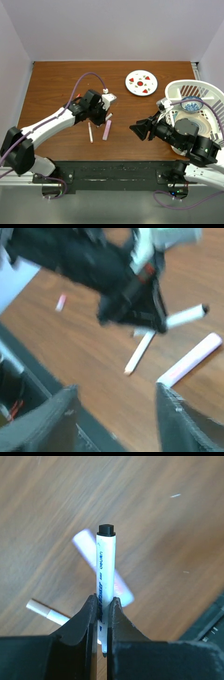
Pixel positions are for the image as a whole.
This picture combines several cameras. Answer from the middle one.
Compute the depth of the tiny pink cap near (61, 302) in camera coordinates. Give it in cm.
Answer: The tiny pink cap near (61, 302) sits about 66.3 centimeters away.
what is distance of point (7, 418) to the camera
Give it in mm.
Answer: It's roughly 565 millimeters from the lens.
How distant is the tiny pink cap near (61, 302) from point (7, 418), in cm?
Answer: My estimate is 27.8 centimeters.
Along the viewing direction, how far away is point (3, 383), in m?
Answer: I'd estimate 0.529 meters.
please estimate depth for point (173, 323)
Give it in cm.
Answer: Roughly 37.4 centimeters from the viewpoint.
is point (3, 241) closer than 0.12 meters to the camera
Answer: No.
